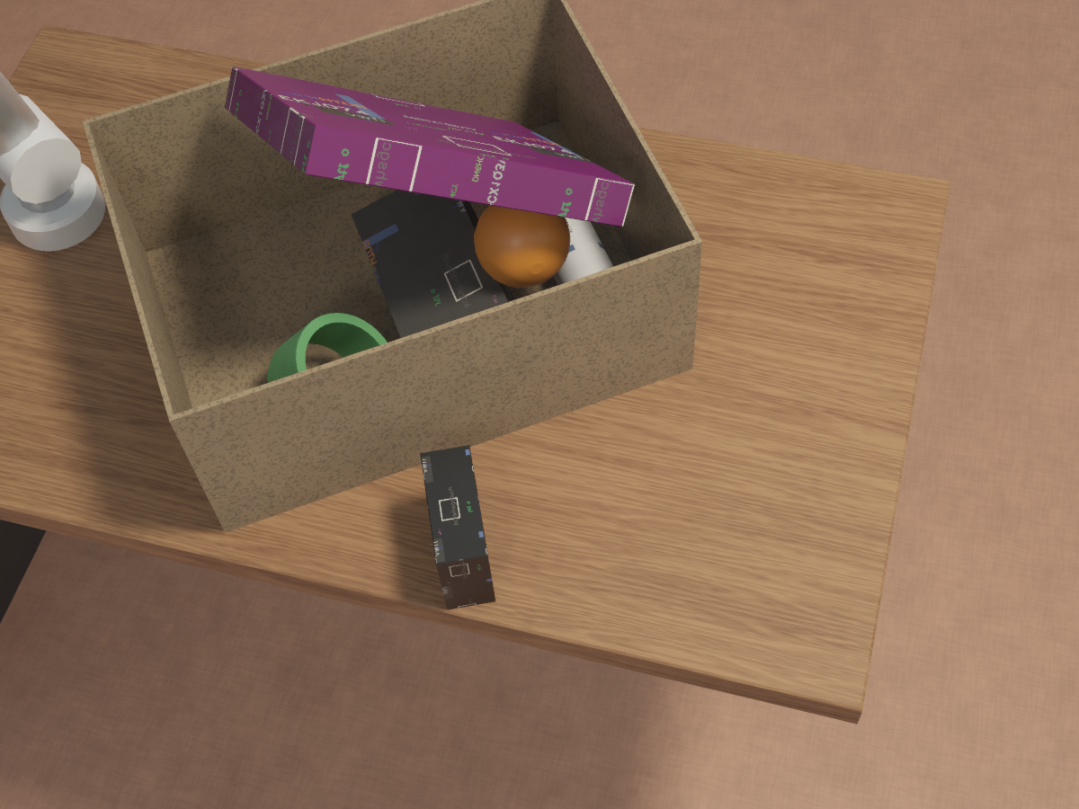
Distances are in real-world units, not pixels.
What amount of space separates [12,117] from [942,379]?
4.388ft

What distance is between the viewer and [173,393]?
1.087 m

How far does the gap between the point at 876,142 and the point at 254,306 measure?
1331mm

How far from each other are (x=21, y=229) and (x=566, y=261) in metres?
0.482

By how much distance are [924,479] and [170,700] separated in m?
1.031

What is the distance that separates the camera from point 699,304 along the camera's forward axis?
1.258 meters

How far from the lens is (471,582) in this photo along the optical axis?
1.086 metres

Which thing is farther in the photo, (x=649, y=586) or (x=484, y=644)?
(x=484, y=644)

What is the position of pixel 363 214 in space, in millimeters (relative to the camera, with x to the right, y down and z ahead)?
(-147, -159, 1241)

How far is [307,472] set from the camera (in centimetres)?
113.6

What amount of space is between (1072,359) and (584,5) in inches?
39.30

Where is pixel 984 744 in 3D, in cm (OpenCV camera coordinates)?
(54.0, 41.4, 180.0)

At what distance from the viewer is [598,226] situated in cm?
130.3

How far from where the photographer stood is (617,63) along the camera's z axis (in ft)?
7.955

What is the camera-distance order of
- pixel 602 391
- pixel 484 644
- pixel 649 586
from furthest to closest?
pixel 484 644
pixel 602 391
pixel 649 586

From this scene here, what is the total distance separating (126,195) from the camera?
1248 mm

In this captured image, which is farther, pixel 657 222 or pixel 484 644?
pixel 484 644

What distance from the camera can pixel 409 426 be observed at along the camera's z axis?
3.729 ft

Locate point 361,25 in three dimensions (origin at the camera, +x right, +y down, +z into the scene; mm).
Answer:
(-301, -639, 2498)

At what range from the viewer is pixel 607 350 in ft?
3.779

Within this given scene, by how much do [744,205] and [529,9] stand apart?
0.255m

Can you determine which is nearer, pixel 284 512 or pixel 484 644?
pixel 284 512

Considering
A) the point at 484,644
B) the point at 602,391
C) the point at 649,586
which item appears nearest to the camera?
the point at 649,586
